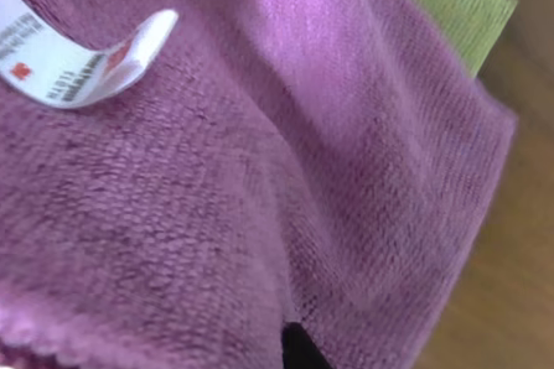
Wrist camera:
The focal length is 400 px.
fingertips to the green cloth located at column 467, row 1 along approach axis (centimeters):
8.6
Image vertical correction to aim the fingers at the green cloth:
up
TCP lateral offset to the green cloth (centimeters; use signs: + is left):
-7.8
